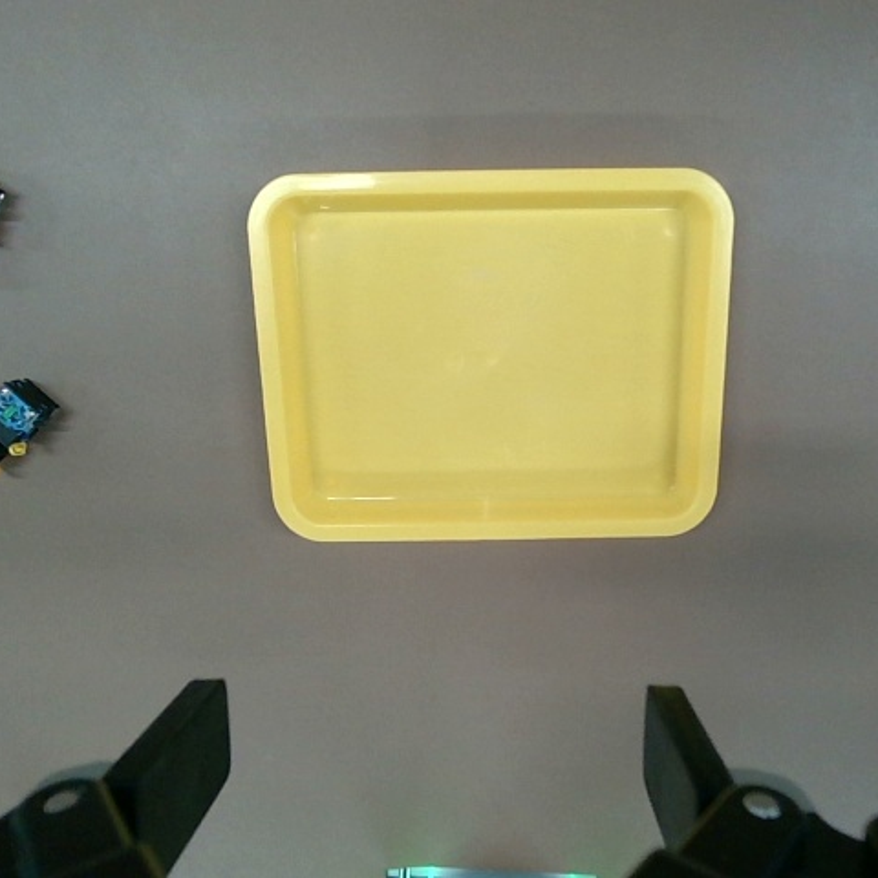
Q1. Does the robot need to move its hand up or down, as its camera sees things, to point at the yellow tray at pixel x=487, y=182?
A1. As shown by the wrist cam, the gripper reaches the yellow tray in aim by moving up.

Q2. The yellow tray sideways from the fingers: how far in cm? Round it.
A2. Measured sideways from the fingers, the position of the yellow tray is 1 cm right.

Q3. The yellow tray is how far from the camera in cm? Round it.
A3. In this image, the depth of the yellow tray is roughly 48 cm.

